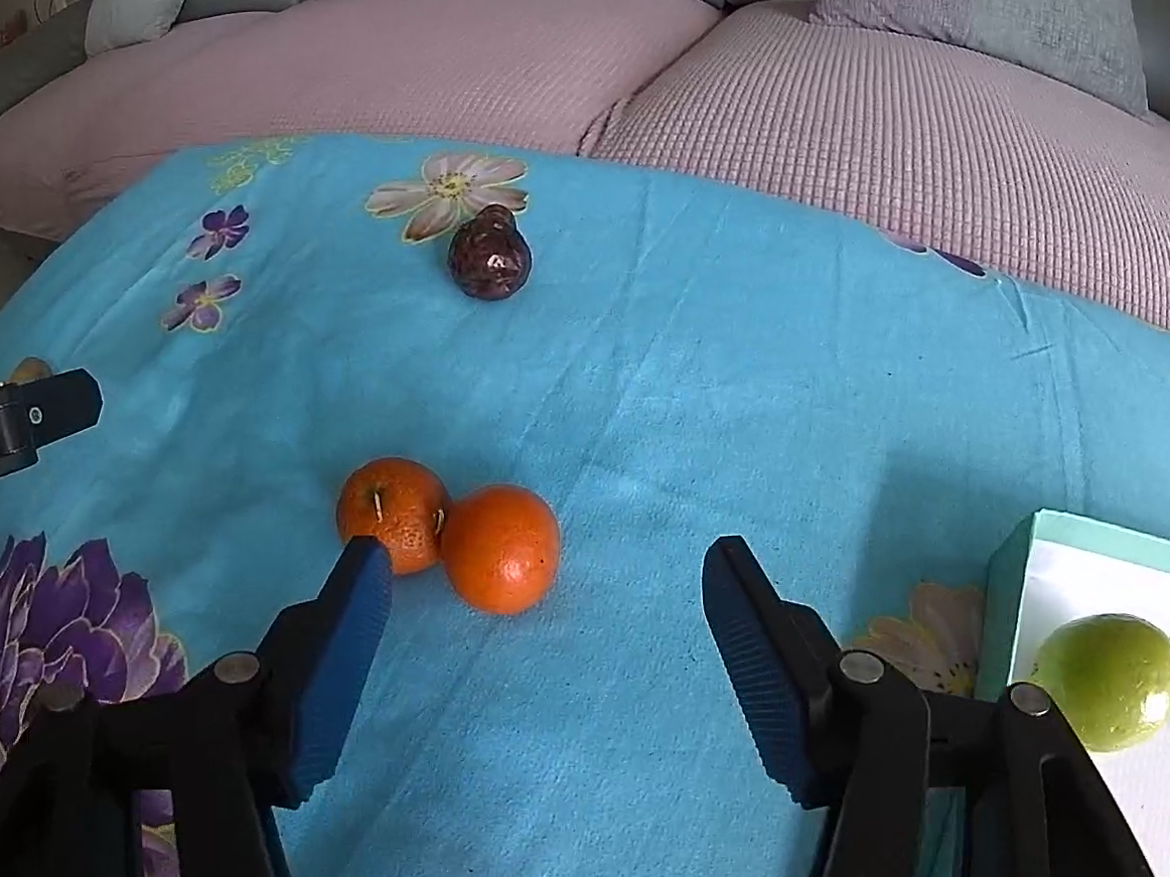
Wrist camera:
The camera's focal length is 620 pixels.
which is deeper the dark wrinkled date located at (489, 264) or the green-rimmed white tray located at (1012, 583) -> I'd go with the dark wrinkled date.
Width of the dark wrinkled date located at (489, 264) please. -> Around 3.3 centimetres, I'd say.
